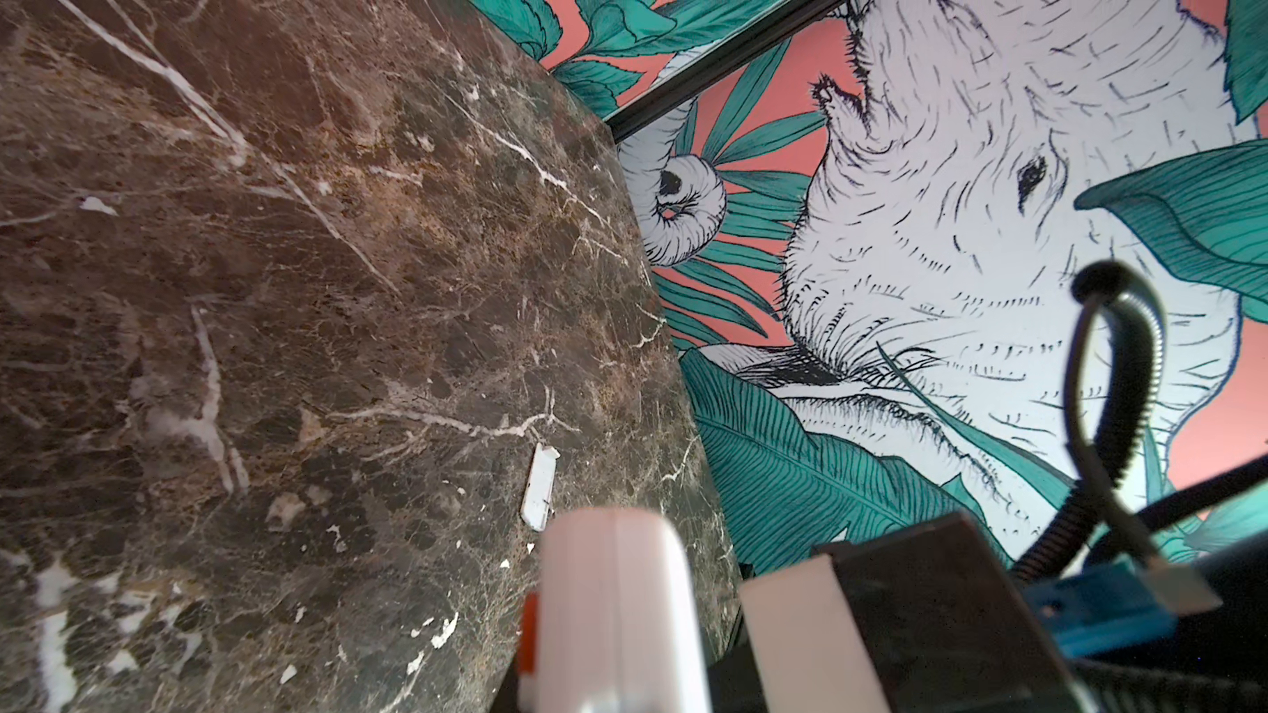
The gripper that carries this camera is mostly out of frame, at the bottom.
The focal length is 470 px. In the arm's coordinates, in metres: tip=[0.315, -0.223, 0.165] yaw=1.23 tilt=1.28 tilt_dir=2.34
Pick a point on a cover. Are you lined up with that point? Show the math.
Cover: pixel (540, 485)
Where the gripper would land if lowered vertically: (215, 697)
Gap right in the image ~ 0.166 m
Gap up in the image ~ 0.131 m
Image right, in the arm's axes = (cos(yaw), sin(yaw)) = (cos(1.23), sin(1.23)) = (0.334, 0.942)
Image up, in the arm's axes = (-sin(yaw), cos(yaw)) = (-0.942, 0.334)
Move = gap right * image right + gap up * image up = 0.166 * (0.334, 0.942) + 0.131 * (-0.942, 0.334) = (-0.068, 0.200) m
Goal = tip + move = (0.315, -0.223) + (-0.068, 0.200) = (0.247, -0.023) m
Distance to move = sqrt((-0.068)**2 + 0.200**2) = 0.211 m
Lined up (within 0.02 m)? 0.211 >= 0.02, so no
